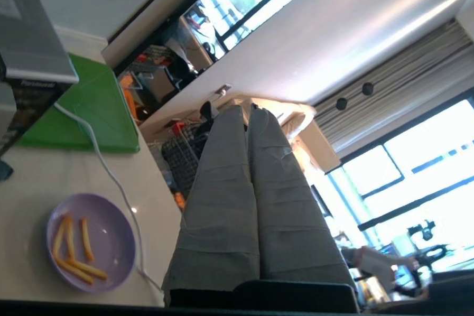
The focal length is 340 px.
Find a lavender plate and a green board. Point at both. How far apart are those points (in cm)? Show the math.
Lavender plate: at (111, 237), depth ≈ 71.2 cm
Green board: at (93, 99), depth ≈ 89.7 cm
Offset across the image ≈ 32.5 cm
Depth offset = 89.7 - 71.2 = 18.5 cm
Distance = sqrt(offset across the image^2 + depth offset^2) = sqrt(32.5^2 + 18.5^2) = 37.4 cm
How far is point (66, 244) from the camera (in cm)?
63.4
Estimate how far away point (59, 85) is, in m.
0.450
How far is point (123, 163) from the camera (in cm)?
86.6
